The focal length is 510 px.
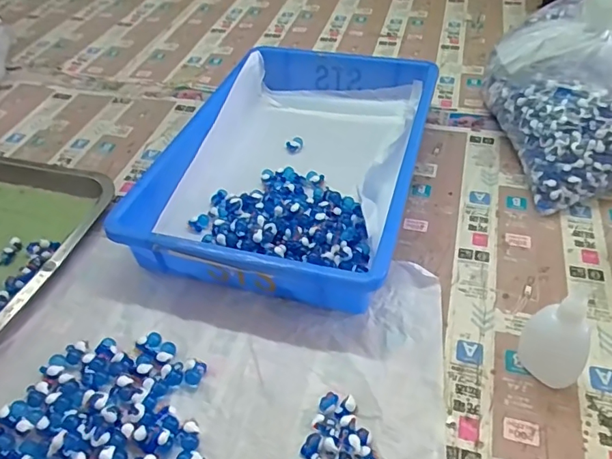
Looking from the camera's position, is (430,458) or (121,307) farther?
(121,307)

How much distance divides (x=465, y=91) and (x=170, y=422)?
21.74 inches

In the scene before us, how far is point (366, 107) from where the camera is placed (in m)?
0.64

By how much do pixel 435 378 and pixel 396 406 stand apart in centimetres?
3.9

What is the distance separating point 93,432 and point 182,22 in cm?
73.7

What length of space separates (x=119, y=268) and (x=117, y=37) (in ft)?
1.75

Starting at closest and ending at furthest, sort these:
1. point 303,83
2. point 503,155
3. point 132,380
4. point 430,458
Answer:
point 430,458 < point 132,380 < point 503,155 < point 303,83

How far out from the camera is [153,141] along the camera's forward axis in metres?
0.64

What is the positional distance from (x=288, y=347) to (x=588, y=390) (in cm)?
22.4

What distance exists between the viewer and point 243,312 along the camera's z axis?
0.44m

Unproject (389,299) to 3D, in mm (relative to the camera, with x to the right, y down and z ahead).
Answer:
(72, 60, 434)

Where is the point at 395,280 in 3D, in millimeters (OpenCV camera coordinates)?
(79, 45, 449)

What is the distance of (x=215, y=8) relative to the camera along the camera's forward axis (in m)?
0.92

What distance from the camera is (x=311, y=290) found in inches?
15.86

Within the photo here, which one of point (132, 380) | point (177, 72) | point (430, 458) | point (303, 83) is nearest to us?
point (430, 458)

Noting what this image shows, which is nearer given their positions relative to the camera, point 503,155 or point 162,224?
point 162,224

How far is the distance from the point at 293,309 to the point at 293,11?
649 millimetres

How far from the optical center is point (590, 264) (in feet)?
1.48

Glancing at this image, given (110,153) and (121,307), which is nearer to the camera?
(121,307)

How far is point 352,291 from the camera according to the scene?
386mm

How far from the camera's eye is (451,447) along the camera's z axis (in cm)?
34.4

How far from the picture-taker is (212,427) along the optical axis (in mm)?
359

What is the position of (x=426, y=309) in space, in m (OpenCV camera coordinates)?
(0.102, 0.067, 0.426)
